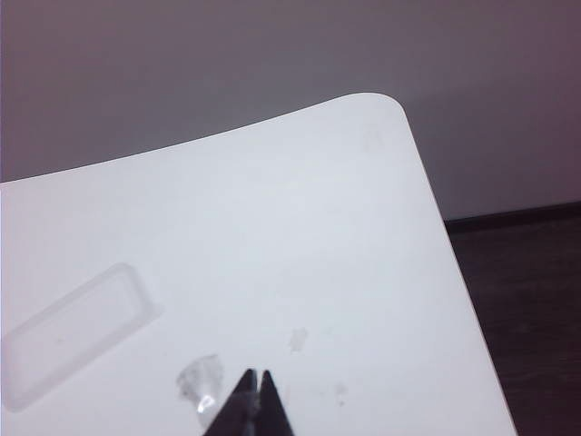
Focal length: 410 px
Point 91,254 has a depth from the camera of 14.6 inches.
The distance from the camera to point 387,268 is 11.8 inches.
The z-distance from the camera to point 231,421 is 3.1 inches.
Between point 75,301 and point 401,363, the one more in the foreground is point 401,363.
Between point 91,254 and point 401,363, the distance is 11.0 inches.
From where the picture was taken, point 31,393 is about 11.4 inches away.
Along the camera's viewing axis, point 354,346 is 10.5 inches out.
